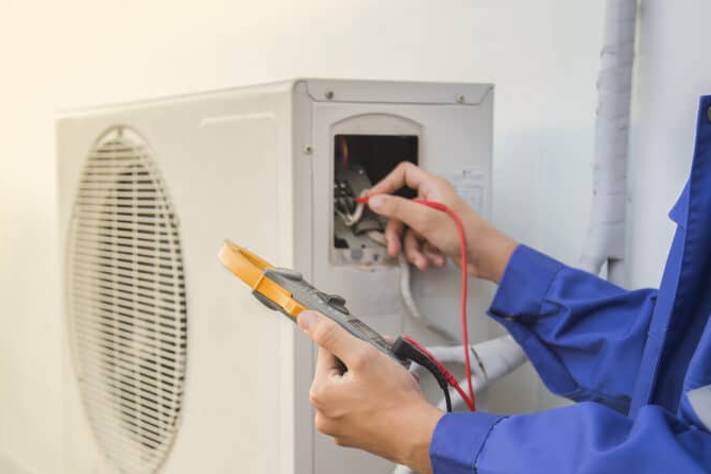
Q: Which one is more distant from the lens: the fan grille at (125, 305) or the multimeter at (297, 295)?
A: fan grille
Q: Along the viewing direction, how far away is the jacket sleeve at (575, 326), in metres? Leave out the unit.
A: 1.76
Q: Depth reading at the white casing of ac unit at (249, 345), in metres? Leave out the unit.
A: 1.85
